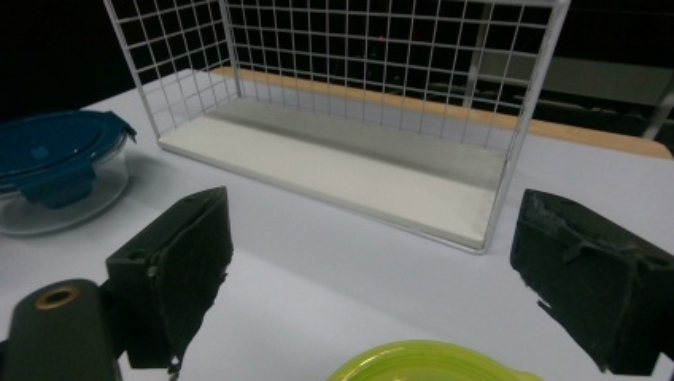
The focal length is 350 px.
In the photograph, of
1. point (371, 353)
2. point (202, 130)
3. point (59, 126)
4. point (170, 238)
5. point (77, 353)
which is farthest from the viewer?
point (202, 130)

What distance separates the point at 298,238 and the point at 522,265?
23.5cm

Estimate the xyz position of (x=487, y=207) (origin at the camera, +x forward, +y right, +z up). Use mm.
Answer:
(311, 136, -15)

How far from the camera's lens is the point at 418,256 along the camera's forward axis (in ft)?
0.94

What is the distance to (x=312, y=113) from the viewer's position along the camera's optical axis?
477 millimetres

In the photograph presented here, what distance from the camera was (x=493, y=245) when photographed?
293 millimetres

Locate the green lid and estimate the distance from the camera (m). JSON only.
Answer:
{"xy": [433, 362], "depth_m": 0.180}

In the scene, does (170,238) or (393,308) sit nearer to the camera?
(170,238)

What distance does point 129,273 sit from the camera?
2.32 inches

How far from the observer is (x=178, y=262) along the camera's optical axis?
6.7 cm

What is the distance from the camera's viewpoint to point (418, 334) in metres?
0.23

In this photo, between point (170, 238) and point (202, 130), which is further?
point (202, 130)

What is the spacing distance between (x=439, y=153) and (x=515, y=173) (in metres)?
0.09

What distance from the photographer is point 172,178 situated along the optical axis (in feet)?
1.26

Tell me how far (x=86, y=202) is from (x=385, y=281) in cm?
29.8

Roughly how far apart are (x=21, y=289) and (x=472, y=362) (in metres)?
0.33

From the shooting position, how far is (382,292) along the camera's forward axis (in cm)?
25.7

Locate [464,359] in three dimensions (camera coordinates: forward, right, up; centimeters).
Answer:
(17.3, 6.5, -8.6)
